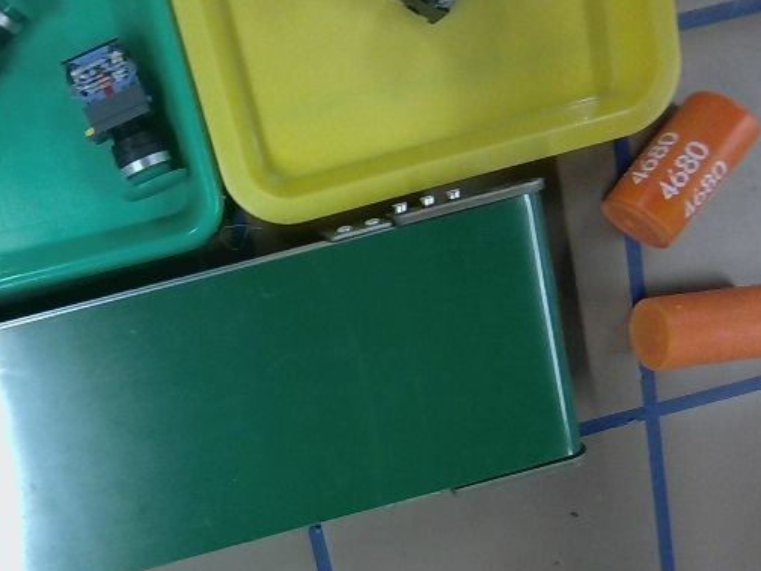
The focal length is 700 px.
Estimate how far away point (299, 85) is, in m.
0.400
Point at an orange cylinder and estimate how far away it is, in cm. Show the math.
Position in the image: (698, 146)
Opposite edges: (650, 143), (713, 194)
Apparent size = √((713 − 650)² + (194 − 143)²) = 81 px
Real size ≈ 4.5 cm
Distance = focal length × real size / apparent size = 700 × 4.5 / 81 = 38.9 cm
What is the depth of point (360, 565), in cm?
47.8
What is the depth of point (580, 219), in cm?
43.4
